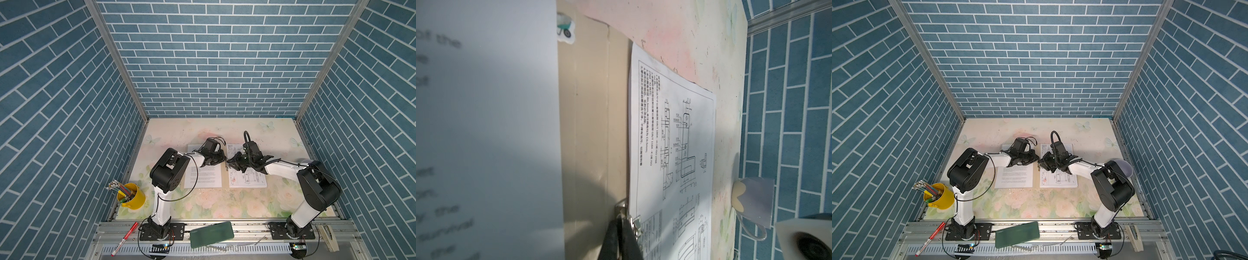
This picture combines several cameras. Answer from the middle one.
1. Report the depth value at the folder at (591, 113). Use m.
Approx. 0.085 m
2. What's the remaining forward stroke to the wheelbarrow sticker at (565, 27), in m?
Approx. 0.028 m
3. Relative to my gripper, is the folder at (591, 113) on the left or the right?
Left
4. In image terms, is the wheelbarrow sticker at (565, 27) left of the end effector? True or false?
True
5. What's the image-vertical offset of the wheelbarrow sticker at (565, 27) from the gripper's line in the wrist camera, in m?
0.103 m up
